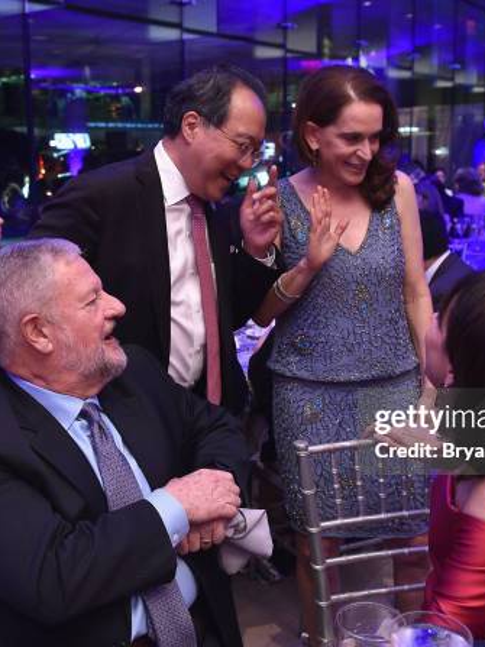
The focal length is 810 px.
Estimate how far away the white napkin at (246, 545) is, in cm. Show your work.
Edge pixels: (241, 507), (241, 570)
Actual size ≈ 12.8 cm
Size in pixels = 570 - 507 = 63 px
Distance from the camera = focal length · actual size / size in pixels = 810 · 12.8 / 63 = 164.6 cm
